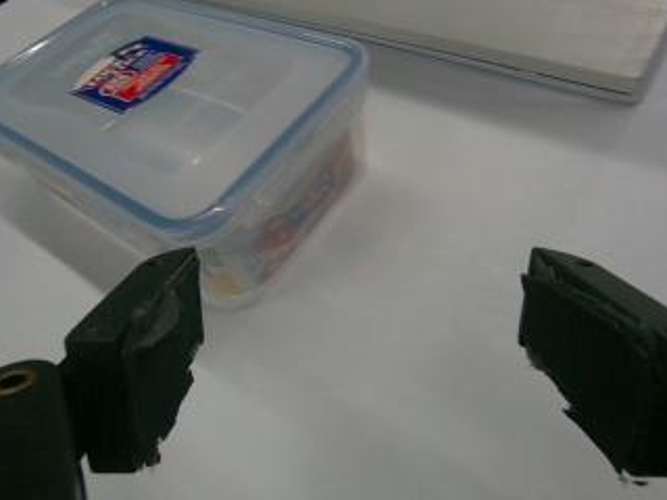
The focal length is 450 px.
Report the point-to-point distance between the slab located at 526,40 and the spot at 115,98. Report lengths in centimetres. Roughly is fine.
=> ~23 centimeters.
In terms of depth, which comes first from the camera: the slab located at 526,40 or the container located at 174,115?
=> The container.
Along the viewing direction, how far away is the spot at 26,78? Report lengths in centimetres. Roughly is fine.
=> ~23 centimeters.
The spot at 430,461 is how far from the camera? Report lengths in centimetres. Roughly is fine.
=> ~17 centimeters.
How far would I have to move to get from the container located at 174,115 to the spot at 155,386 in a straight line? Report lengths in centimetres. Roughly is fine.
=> ~15 centimeters.
